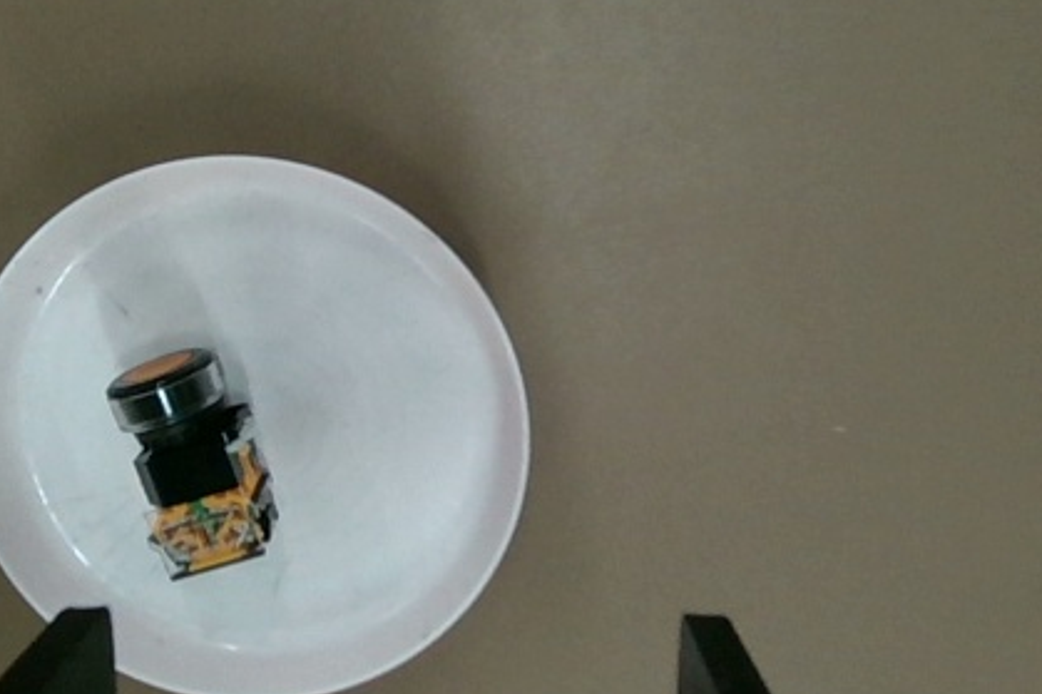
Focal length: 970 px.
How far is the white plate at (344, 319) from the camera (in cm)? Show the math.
Physical size ~ 18.5 cm
Opposite edges: (11, 264), (480, 591)
Apparent size = sqrt((480 - 11)**2 + (591 - 264)**2) = 572 px
Depth = focal length * physical size / apparent size = 970 * 18.5 / 572 = 31.4 cm
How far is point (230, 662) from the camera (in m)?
0.331
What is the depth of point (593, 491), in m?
0.333
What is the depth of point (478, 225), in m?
0.317
